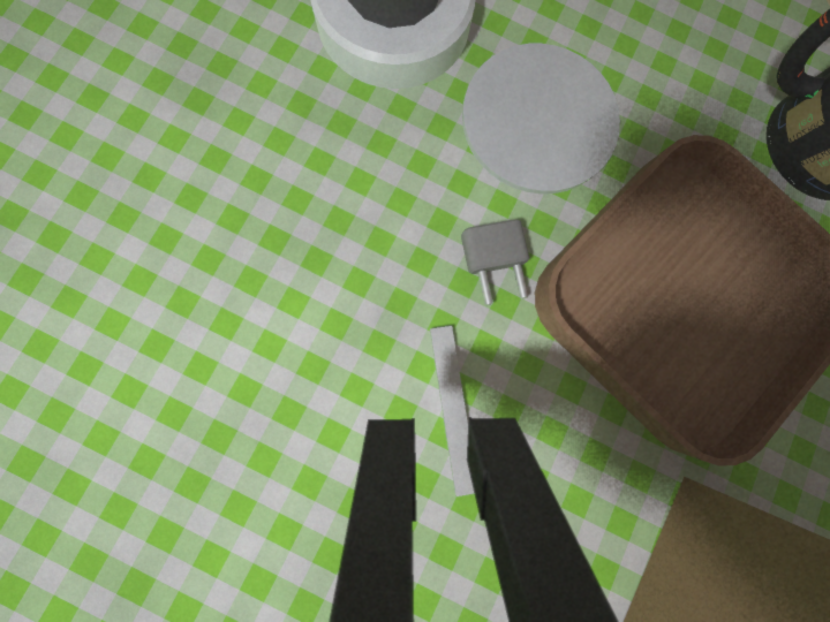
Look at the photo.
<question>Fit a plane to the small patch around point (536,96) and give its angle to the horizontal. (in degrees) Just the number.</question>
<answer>0</answer>
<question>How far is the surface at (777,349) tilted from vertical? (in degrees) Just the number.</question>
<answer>90</answer>
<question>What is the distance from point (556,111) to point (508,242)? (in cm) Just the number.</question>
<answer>8.8</answer>
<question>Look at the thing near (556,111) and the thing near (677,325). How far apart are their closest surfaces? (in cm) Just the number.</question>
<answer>1.6</answer>
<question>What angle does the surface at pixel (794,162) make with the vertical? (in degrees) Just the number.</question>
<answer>3</answer>
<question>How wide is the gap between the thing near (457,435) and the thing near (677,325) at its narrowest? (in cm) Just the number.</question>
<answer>4.7</answer>
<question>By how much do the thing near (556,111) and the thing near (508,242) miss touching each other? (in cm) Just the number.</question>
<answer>2.2</answer>
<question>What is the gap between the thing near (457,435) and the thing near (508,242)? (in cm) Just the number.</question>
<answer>2.0</answer>
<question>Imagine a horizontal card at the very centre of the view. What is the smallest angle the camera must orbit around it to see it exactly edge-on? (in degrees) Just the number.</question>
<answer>83</answer>
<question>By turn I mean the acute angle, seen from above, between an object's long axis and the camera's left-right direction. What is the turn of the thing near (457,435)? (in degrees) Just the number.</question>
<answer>81</answer>
